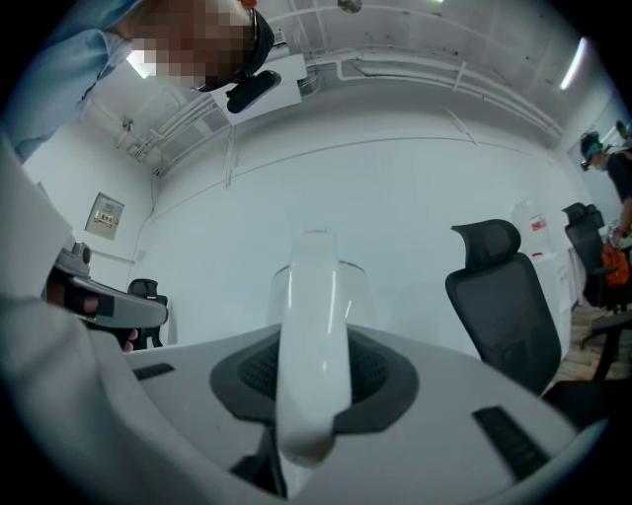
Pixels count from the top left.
Depth estimate for point <449, 208>, please. Answer in a sentence. -> It's 30.3 inches away.
For point <240, 222> and point <389, 202>, whose distance to the camera is larger? Answer in a sentence. -> The more distant is point <240, 222>.
Which of point <258, 279> and point <266, 117> is at the greater distance from the camera? Tell me briefly. -> point <266, 117>
Estimate how far from the lens point <357, 136> is. Tell me briefly. -> 40.9 inches, roughly.
How far from point <389, 202> is point <357, 136>? Tell me briefly. -> Roughly 27.0 inches in a straight line.
